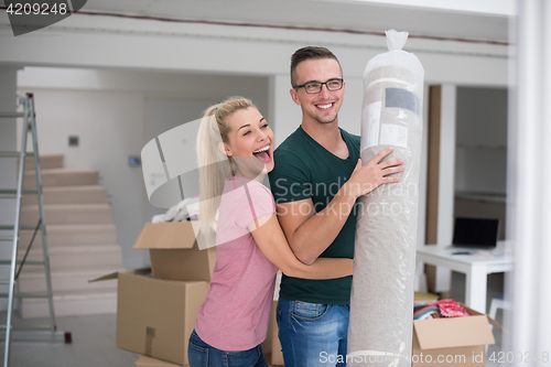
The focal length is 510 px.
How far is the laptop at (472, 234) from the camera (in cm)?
388.3
